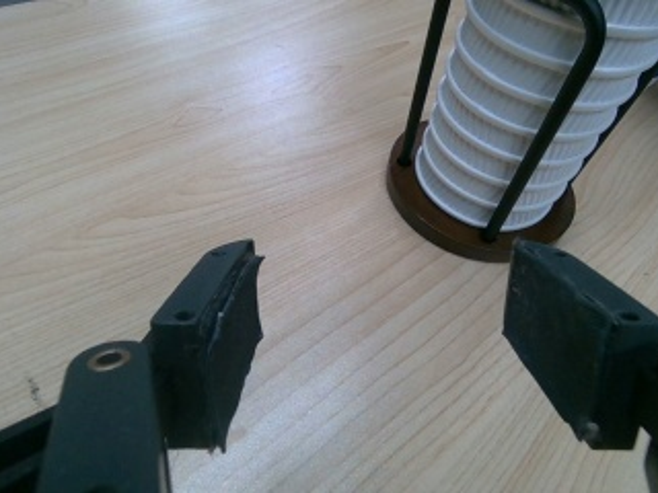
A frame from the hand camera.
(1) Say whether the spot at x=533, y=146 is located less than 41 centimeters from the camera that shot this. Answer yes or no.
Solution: yes
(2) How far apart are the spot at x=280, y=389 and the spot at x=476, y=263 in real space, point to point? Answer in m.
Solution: about 0.117 meters
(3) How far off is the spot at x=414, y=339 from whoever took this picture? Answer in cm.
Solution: about 20.0 centimeters
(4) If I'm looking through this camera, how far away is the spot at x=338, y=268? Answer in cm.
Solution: about 21.9 centimeters
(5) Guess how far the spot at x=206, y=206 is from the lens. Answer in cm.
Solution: about 23.5 centimeters
